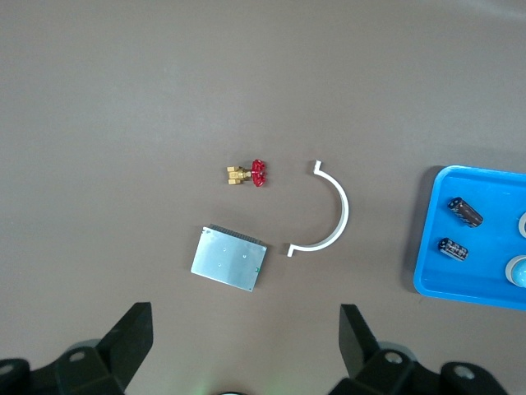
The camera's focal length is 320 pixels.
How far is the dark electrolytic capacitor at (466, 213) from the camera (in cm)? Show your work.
Actual span ≈ 7.0 cm
Edge pixels: (452, 200), (479, 225)
Span in pixels = √((479 − 452)² + (225 − 200)²) = 37 px
Distance from the camera = focal length × actual span / span in pixels = 320 × 7.0 / 37 = 60.5 cm
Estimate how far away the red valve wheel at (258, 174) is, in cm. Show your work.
Actual span ≈ 5.0 cm
Edge pixels: (258, 160), (258, 186)
Span in pixels = 186 − 160 = 26 px
Distance from the camera = focal length × actual span / span in pixels = 320 × 5.0 / 26 = 61.5 cm
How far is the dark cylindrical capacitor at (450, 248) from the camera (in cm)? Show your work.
Actual span ≈ 6.1 cm
Edge pixels: (439, 242), (466, 257)
Span in pixels = √((466 − 439)² + (257 − 242)²) = 31 px
Distance from the camera = focal length × actual span / span in pixels = 320 × 6.1 / 31 = 63.0 cm
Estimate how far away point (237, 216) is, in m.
0.655
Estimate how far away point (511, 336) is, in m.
0.667
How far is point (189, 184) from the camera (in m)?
0.649
